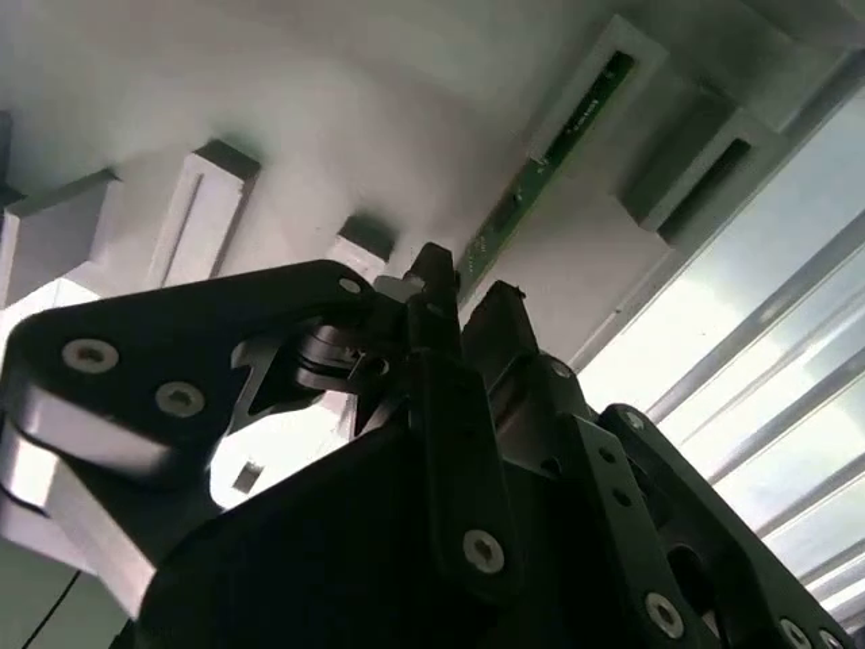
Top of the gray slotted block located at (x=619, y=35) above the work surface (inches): 0.9
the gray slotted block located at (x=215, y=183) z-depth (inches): 6.1
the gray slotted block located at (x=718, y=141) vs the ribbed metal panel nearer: gray slotted block
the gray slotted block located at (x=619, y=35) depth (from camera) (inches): 4.6
